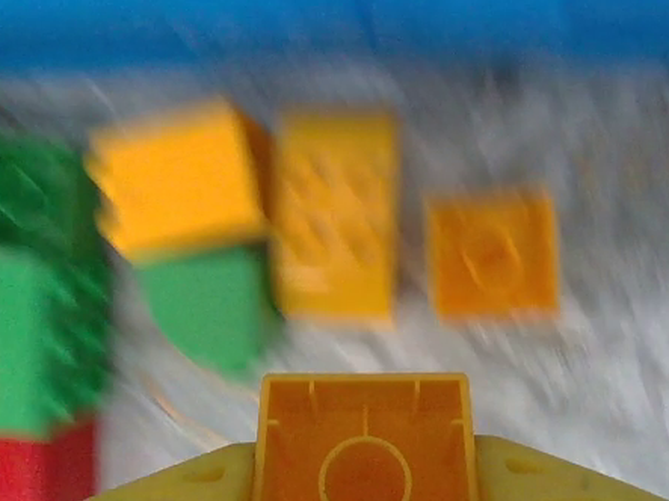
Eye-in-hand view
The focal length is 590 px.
How far does the orange lego at 363,489 lie from the point of view of this shot? Give it in millimetres. A rough figure will do. Spell it out. Answer: eighty-eight millimetres
Is the surface at 135,332 nearer the camera than the surface at 171,29, or is it the reverse? Answer: the surface at 171,29
Pick the nearer of the surface at 524,486 and the surface at 8,221. Answer: the surface at 524,486
Work out how far the surface at 171,29 is from the surface at 8,221. Give it in millimetres. A rough figure will do. Spell it out. Answer: seventy-eight millimetres
I want to know how far the surface at 162,272 is from the camera. Give it in millimetres. A rough figure will do. Spell it out. Answer: one hundred fifty-five millimetres
Could you estimate how far the surface at 329,340 is from the camera? Give it in millimetres. A rough figure will do. Spell it out. Answer: one hundred seventy-eight millimetres
